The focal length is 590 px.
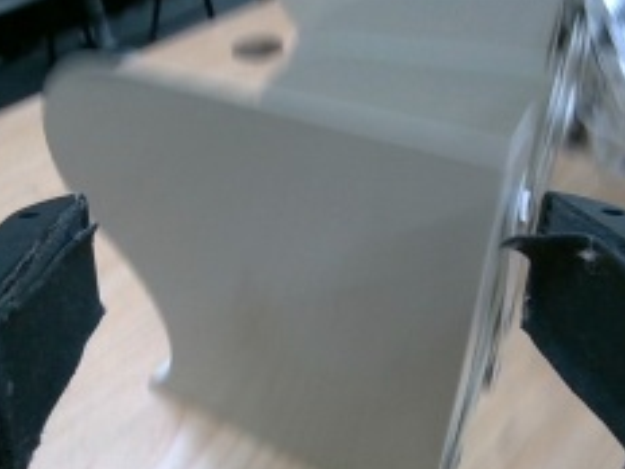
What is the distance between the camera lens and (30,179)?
39.9cm

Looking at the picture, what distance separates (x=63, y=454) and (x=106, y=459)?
0.066 feet

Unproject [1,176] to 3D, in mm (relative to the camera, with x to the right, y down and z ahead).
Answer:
(-223, -42, 402)

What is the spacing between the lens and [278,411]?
227mm

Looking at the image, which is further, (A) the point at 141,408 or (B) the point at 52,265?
(A) the point at 141,408

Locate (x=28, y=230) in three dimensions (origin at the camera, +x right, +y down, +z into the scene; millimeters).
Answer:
(-43, -1, 85)

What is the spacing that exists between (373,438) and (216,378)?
0.068 meters

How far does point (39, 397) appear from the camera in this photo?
77 millimetres

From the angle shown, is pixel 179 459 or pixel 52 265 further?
pixel 179 459

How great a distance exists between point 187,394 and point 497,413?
136mm

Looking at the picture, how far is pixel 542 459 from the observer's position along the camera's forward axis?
0.791 feet

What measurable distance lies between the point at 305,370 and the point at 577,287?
4.82 inches

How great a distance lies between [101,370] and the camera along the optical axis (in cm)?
27.8

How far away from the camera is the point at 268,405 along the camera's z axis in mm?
228

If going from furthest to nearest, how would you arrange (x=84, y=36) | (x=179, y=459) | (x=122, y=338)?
(x=84, y=36), (x=122, y=338), (x=179, y=459)

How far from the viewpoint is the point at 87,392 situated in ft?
0.881

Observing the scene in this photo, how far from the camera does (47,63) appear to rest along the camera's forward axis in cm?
196.9

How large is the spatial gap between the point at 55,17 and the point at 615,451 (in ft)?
6.770

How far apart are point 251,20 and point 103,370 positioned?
428mm

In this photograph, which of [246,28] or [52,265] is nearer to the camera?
[52,265]

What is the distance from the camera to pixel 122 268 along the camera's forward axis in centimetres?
33.2

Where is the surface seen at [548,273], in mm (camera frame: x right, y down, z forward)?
(38, 6, 96)

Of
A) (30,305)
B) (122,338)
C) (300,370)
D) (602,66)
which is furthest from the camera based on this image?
(122,338)
